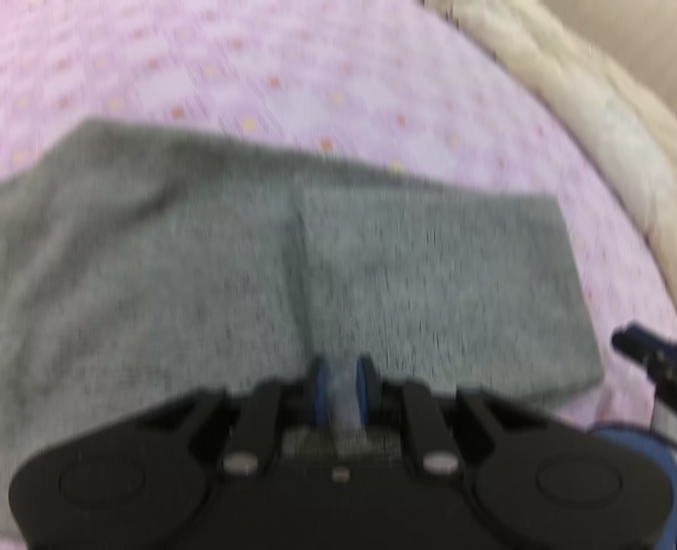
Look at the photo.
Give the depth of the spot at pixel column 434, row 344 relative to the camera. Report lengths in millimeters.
187mm.

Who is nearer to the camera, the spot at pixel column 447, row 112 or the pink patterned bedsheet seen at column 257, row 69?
The pink patterned bedsheet seen at column 257, row 69.

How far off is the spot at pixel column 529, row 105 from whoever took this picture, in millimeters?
443mm.

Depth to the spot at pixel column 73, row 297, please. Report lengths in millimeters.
147mm.

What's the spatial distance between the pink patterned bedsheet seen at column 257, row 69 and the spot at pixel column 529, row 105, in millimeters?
432mm.

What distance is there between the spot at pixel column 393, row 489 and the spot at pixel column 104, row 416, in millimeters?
153mm.

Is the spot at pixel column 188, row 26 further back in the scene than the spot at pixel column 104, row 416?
Yes.

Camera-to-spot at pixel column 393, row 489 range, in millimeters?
53mm.

